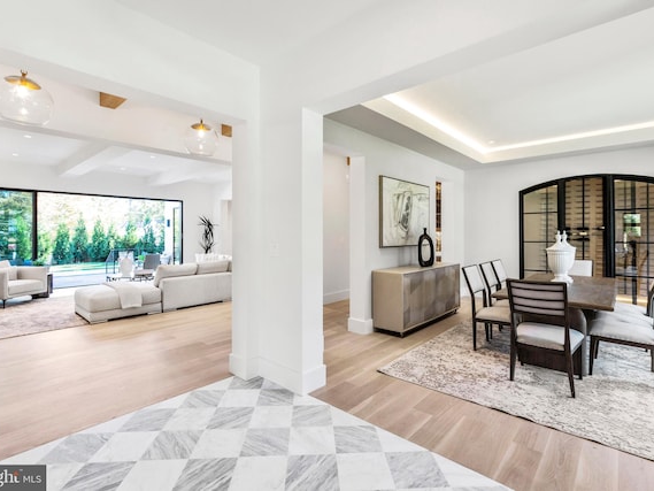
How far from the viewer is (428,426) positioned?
2.25 meters

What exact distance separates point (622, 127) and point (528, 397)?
443 cm

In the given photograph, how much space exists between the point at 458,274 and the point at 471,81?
301cm

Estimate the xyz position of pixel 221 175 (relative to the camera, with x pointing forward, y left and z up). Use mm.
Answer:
(8797, 2680, 1784)

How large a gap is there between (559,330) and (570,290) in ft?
2.91

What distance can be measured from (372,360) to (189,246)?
807 centimetres

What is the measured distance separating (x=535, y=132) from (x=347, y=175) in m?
3.07

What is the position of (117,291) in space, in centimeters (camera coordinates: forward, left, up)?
(510, 306, -67)

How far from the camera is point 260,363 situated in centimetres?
303

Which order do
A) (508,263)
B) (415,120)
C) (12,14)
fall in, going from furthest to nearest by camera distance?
(508,263), (415,120), (12,14)

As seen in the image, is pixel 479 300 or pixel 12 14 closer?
pixel 12 14

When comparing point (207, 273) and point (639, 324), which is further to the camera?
point (207, 273)

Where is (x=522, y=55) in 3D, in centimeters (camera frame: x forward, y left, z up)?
(282, -163, 158)

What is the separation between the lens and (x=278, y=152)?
2861 millimetres

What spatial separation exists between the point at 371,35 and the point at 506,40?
0.84 meters

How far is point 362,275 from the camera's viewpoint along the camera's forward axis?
14.3 feet

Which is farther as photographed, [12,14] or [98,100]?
[98,100]

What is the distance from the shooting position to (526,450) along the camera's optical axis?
198 centimetres

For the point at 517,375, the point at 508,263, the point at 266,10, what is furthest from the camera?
the point at 508,263

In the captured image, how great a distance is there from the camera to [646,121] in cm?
449

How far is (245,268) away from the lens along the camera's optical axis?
9.83ft

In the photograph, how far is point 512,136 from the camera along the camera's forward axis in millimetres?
5214

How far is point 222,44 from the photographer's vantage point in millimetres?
2663
